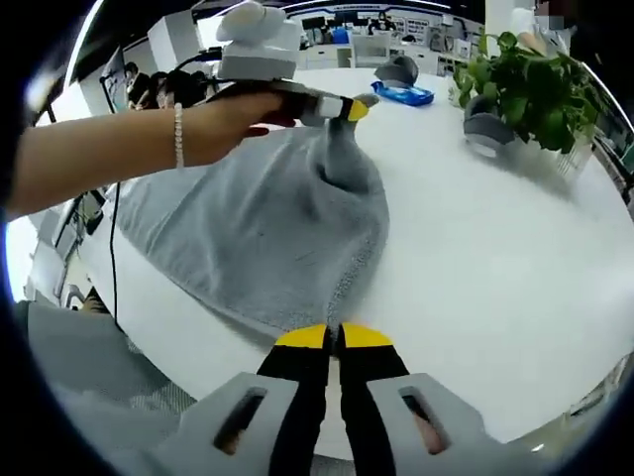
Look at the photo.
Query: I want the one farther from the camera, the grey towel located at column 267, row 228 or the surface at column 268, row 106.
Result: grey towel located at column 267, row 228
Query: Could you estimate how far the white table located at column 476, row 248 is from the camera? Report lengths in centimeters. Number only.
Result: 20.3
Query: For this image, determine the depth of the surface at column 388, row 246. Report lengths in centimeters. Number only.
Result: 22.0
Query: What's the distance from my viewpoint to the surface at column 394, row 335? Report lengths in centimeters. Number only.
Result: 16.6
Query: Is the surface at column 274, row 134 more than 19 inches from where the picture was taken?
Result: no
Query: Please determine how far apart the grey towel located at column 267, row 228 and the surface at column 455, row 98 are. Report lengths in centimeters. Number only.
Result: 59.5
